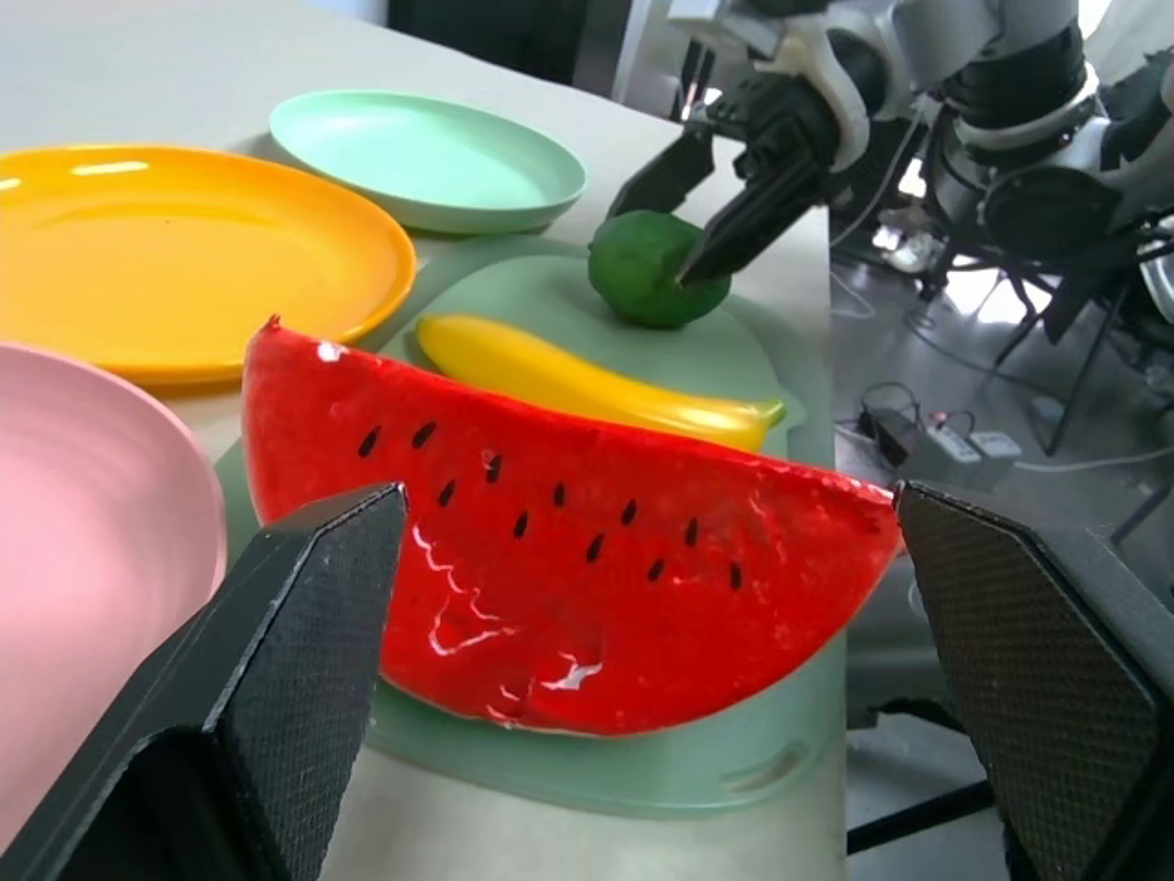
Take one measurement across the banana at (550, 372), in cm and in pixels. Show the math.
Real size ≈ 13.9 cm
Opposite edges: (417, 336), (765, 432)
Size in the image = √((765 − 417)² + (432 − 336)²) = 361 px
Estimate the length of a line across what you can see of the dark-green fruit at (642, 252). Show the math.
Real size ≈ 5.8 cm
Opposite edges: (619, 215), (685, 321)
Size in the image = √((685 − 619)² + (321 − 215)²) = 125 px
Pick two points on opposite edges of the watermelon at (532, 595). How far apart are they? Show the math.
Real size ≈ 7.3 cm
Opposite edges: (498, 721), (581, 418)
Size in the image = √((581 − 498)² + (721 − 418)²) = 314 px
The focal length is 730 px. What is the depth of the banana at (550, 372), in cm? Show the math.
Distance = focal length × real size ÷ size in the image = 730 × 13.9 ÷ 361 = 28.1 cm
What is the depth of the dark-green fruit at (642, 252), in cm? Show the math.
Distance = focal length × real size ÷ size in the image = 730 × 5.8 ÷ 125 = 33.9 cm
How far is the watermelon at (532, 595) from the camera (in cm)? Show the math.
Distance = focal length × real size ÷ size in the image = 730 × 7.3 ÷ 314 = 17.0 cm
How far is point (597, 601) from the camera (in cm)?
16.1
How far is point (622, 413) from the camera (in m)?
0.262
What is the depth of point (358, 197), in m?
0.359
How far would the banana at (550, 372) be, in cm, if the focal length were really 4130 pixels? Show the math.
Distance = focal length × real size ÷ size in the image = 4130 × 13.9 ÷ 361 = 159.0 cm
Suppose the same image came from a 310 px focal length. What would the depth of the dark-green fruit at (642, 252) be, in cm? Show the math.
Distance = focal length × real size ÷ size in the image = 310 × 5.8 ÷ 125 = 14.4 cm
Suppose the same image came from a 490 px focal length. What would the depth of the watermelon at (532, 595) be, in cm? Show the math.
Distance = focal length × real size ÷ size in the image = 490 × 7.3 ÷ 314 = 11.4 cm
